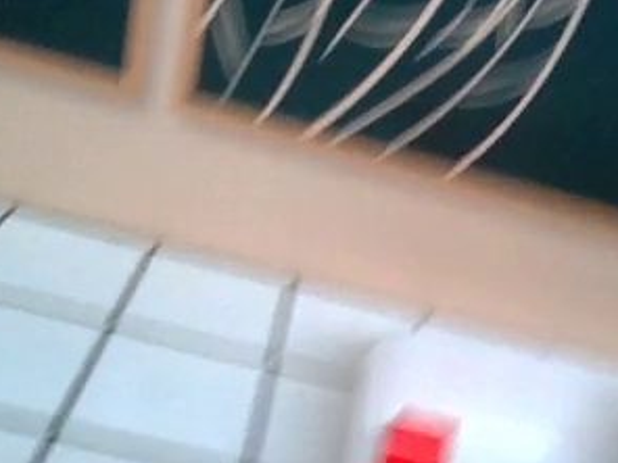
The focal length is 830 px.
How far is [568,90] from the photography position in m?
0.519

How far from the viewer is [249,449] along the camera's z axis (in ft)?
1.437

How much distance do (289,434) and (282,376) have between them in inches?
2.05

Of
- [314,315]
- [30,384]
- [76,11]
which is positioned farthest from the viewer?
[314,315]

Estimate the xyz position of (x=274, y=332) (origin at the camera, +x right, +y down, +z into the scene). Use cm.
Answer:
(-2.2, 6.7, 53.8)

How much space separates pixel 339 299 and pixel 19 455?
0.850 ft

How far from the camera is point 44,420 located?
0.425 metres

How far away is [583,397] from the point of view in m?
0.452

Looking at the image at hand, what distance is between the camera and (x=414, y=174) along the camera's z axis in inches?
21.79

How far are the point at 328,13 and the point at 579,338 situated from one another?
0.958ft

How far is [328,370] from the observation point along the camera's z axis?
51.7 cm

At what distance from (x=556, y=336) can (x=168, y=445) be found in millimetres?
310

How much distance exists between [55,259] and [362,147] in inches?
8.37

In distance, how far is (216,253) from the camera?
1.954 ft

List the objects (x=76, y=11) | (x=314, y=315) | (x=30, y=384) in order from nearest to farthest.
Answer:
(x=30, y=384), (x=76, y=11), (x=314, y=315)

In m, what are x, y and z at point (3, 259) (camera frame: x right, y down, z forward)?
(-0.192, 0.019, 0.540)

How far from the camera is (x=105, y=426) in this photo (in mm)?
429

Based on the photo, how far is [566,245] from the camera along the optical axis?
0.565 meters

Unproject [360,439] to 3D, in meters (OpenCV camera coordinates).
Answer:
(0.026, 0.104, 0.405)

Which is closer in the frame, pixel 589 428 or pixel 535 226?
pixel 589 428

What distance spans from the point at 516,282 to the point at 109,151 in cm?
29.3

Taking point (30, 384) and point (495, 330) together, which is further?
point (495, 330)

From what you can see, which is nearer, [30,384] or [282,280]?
[30,384]
